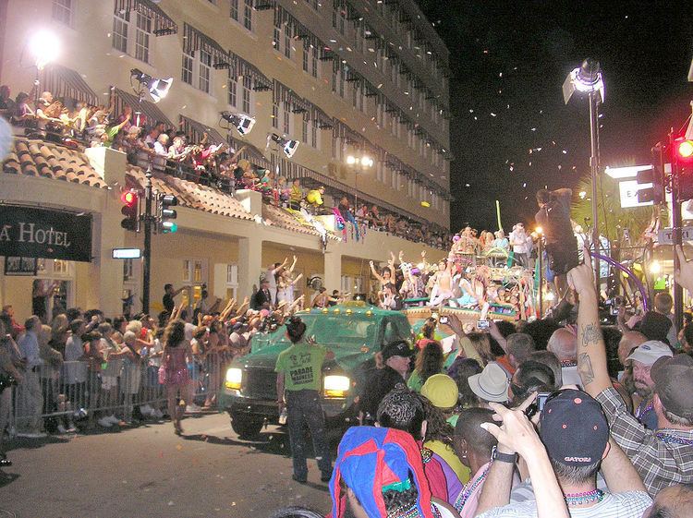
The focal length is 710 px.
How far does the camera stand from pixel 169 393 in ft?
35.4

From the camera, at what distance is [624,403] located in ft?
11.4

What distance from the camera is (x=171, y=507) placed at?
22.0 ft

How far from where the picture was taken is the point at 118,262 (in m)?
15.6

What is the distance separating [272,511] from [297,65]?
25634 mm

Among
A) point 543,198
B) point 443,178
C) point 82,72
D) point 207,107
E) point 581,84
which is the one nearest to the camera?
point 543,198

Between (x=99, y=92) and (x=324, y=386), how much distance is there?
11.7 m

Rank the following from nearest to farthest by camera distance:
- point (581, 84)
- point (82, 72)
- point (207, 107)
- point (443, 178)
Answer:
1. point (581, 84)
2. point (82, 72)
3. point (207, 107)
4. point (443, 178)

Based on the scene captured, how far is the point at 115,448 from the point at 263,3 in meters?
20.5

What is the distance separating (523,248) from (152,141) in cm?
1272

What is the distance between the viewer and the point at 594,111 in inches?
593

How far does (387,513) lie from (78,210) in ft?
43.9

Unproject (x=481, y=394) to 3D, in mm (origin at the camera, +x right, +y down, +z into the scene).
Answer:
(776, 779, 4086)

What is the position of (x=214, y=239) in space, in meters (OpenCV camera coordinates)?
(-4.30, -0.63, 23.28)

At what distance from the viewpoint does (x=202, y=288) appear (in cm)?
2231

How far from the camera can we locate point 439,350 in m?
6.93

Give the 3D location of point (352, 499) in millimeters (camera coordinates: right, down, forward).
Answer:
(22, 896, 2658)

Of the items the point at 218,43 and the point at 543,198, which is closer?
the point at 543,198

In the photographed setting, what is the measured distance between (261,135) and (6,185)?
1429 cm

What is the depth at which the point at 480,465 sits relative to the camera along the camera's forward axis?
356cm

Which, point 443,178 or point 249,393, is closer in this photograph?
point 249,393

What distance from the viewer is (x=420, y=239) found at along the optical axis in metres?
39.8
